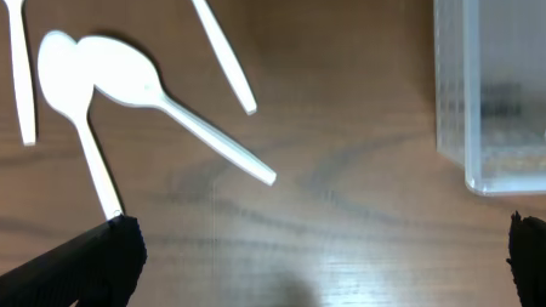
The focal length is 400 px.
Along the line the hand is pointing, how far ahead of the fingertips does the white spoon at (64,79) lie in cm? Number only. 19.2
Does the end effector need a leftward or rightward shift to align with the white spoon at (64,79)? left
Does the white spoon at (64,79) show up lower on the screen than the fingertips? no
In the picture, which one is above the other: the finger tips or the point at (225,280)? the finger tips
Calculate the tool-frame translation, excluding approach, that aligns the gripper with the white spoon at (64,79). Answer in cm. 18.8 left, then 4.1 down
